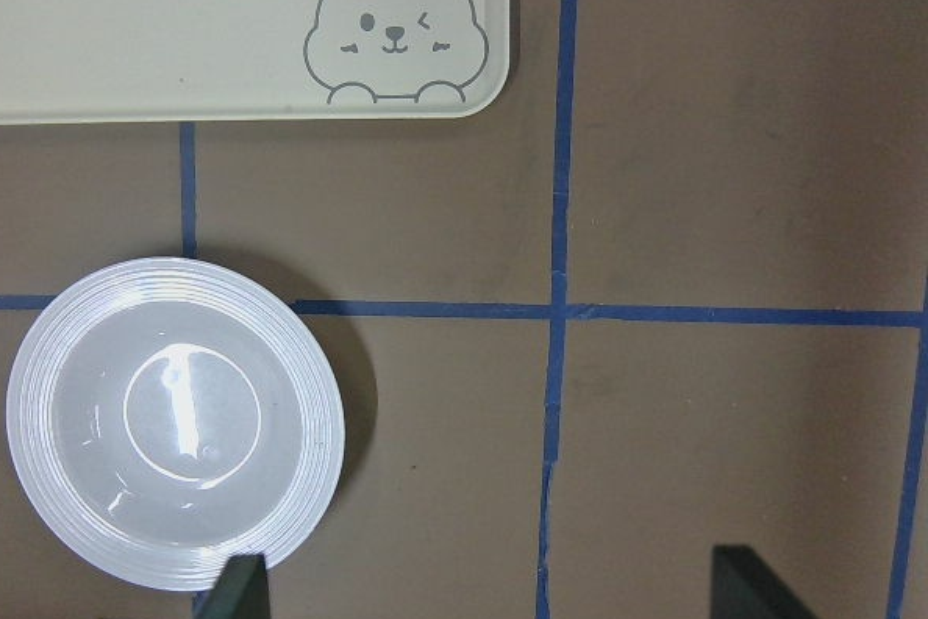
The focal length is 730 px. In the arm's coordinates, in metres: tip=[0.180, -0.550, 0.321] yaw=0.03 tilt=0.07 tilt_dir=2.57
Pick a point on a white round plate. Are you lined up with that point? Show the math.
White round plate: pixel (175, 419)
Going straight down, the gripper lands at: (478, 353)
Gap right in the image: about -0.208 m
Gap up in the image: about -0.042 m
Image right, in the arm's axes = (cos(yaw), sin(yaw)) = (cos(0.03), sin(0.03)) = (1.000, 0.030)
Image up, in the arm's axes = (-sin(yaw), cos(yaw)) = (-0.030, 1.000)
Move = gap right * image right + gap up * image up = -0.208 * (1.000, 0.030) + (-0.042) * (-0.030, 1.000) = (-0.207, -0.048) m
New position = tip + move = (0.180, -0.550) + (-0.207, -0.048) = (-0.027, -0.598) m
Distance to move = sqrt((-0.207)^2 + (-0.048)^2) = 0.212 m
Lined up (within 0.02 m)? 0.212 >= 0.02, so no
